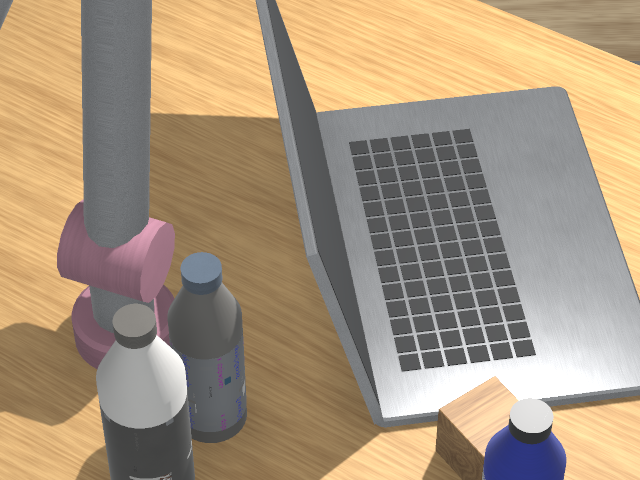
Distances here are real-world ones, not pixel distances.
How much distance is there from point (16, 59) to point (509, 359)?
57.7cm

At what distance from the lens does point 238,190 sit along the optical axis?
1649 mm

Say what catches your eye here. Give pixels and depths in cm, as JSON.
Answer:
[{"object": "bottle", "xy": [144, 402], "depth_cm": 130.8}]

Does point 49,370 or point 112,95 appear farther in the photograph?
point 49,370

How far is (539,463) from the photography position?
1292mm

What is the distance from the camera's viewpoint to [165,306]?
4.970 ft

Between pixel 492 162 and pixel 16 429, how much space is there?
1.597 feet

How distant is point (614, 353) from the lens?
151.1 centimetres

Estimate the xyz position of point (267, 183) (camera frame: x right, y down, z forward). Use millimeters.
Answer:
(-47, -50, 1655)

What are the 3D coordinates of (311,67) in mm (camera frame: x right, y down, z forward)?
(-8, -163, 1755)

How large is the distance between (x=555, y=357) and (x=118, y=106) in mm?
422

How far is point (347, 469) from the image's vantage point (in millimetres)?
1450

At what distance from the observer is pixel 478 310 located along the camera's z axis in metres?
1.541

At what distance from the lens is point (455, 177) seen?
5.386 feet

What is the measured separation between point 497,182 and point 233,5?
348mm

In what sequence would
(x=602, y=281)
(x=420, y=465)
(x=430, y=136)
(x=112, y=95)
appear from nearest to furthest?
(x=112, y=95) → (x=420, y=465) → (x=602, y=281) → (x=430, y=136)

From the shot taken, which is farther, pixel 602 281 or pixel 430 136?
pixel 430 136

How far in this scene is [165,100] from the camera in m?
1.726
